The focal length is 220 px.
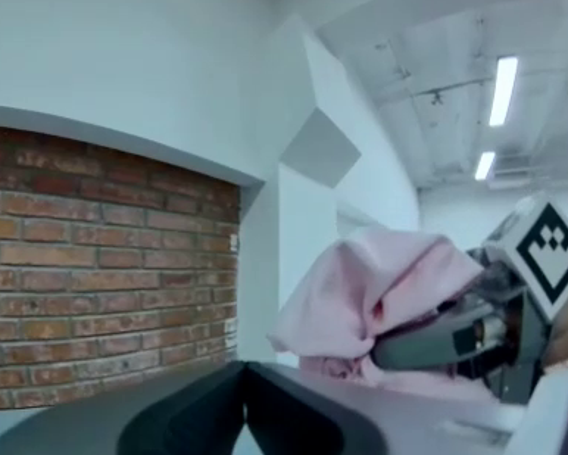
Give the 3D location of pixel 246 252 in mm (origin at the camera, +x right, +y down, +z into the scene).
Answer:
(-134, 89, 787)

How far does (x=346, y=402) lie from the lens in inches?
2.52

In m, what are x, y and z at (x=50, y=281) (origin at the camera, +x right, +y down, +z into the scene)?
(-0.524, 0.111, 0.325)

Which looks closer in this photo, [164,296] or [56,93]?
[56,93]

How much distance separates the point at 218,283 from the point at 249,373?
0.672 metres

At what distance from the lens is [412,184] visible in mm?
4350

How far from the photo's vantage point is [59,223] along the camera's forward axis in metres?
0.360

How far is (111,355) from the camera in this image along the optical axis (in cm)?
40.4

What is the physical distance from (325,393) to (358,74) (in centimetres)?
270.6

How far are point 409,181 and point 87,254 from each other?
4.638 m

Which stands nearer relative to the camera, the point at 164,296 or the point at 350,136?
the point at 164,296

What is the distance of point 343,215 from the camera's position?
1.545 meters

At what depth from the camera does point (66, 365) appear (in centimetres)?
30.9

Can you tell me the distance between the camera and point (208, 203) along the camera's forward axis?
72.6 centimetres

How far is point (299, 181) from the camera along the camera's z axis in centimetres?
83.1

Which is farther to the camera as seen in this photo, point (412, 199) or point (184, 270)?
point (412, 199)

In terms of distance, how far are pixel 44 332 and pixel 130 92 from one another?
610 mm

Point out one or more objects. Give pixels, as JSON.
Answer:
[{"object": "brick wall", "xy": [2, 283]}]
